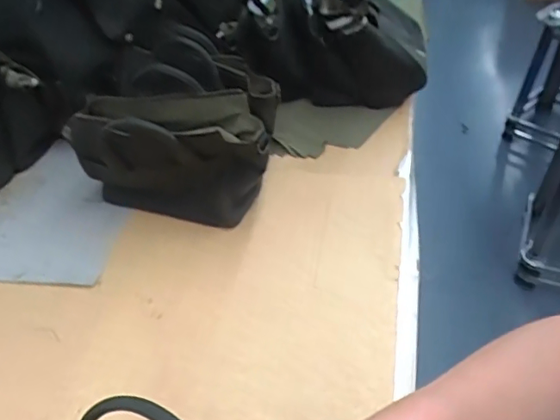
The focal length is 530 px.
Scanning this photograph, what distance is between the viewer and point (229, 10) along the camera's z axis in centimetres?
99.4

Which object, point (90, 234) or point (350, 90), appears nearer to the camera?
point (90, 234)

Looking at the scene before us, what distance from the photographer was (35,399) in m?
0.614

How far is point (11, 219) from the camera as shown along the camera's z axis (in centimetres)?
82.9

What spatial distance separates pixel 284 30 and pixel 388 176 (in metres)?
0.329

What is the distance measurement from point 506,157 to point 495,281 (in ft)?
2.812

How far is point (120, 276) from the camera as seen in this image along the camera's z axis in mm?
739

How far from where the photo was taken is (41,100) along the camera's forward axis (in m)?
0.871

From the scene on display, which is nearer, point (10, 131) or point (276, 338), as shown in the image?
point (276, 338)

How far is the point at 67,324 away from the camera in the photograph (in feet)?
2.250

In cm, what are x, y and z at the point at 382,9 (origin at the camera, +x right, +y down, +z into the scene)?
(20.3, -39.5, 105.3)

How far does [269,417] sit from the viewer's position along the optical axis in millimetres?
574

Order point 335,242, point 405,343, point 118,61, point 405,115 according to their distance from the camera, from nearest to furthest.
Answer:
point 405,343, point 335,242, point 118,61, point 405,115

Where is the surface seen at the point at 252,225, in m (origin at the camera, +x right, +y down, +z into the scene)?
(-0.040, 0.022, 0.780)

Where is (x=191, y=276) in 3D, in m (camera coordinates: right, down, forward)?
(-0.121, 0.091, 0.728)

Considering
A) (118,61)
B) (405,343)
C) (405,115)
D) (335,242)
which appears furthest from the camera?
(405,115)

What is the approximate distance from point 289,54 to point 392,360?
0.596m

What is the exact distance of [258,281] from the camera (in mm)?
704

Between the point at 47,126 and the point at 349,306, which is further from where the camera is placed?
the point at 47,126

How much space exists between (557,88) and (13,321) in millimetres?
2228

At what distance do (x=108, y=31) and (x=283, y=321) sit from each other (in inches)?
20.38

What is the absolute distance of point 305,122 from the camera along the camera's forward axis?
104.1 cm

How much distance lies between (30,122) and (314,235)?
1.693ft
